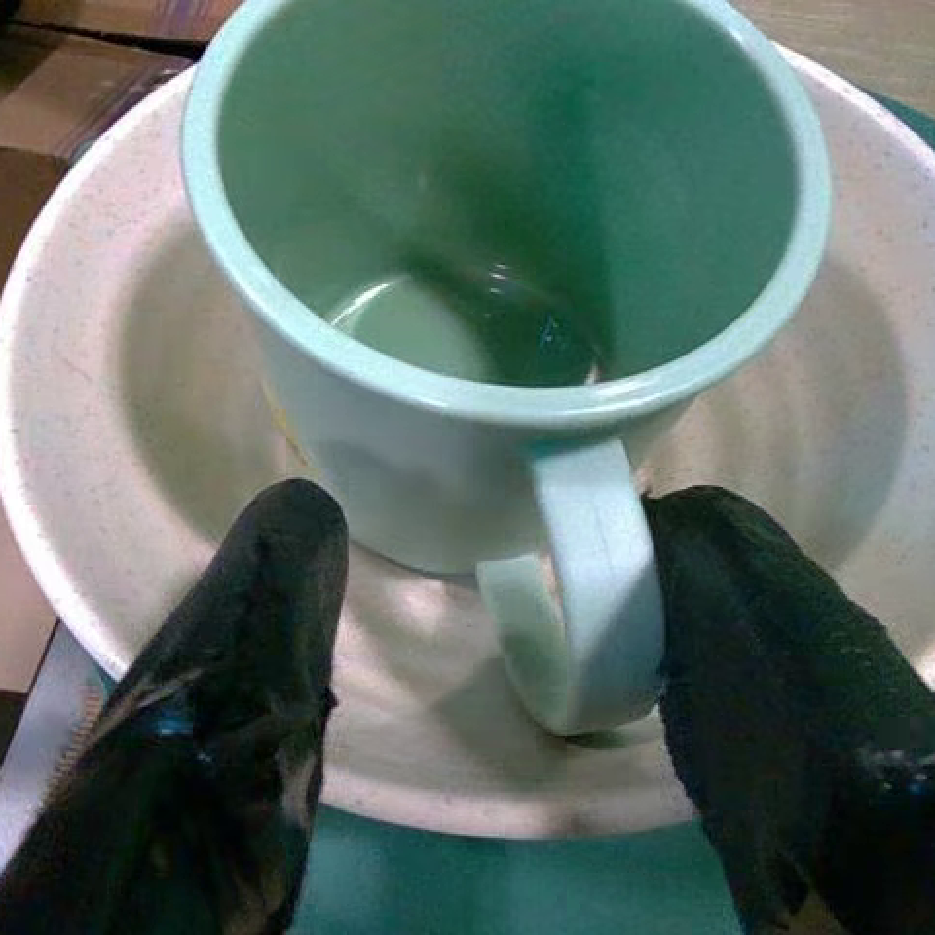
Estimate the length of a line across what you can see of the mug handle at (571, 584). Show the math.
Real size ≈ 3.3 cm
Opposite edges: (535, 462), (615, 729)
Size in pixels = sqrt((615 - 535)^2 + (729 - 462)^2) = 279 px
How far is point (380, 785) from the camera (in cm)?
9.5
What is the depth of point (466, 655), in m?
0.13
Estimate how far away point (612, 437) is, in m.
0.09
